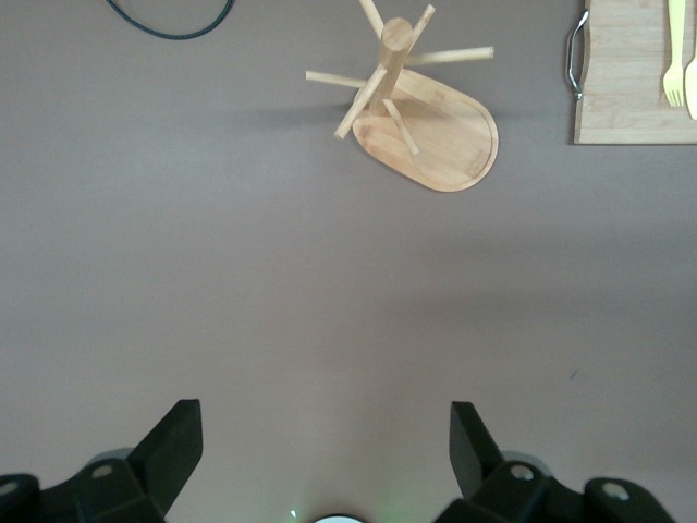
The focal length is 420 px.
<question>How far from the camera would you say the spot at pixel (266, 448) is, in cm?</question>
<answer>70.0cm</answer>
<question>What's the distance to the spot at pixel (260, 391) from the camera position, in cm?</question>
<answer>68.3cm</answer>
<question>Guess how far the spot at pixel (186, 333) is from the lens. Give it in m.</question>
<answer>0.666m</answer>
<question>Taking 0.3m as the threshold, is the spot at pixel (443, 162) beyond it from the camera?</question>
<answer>yes</answer>
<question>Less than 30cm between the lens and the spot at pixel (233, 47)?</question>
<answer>no</answer>
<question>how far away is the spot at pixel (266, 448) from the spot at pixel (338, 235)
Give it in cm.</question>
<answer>37.4cm</answer>
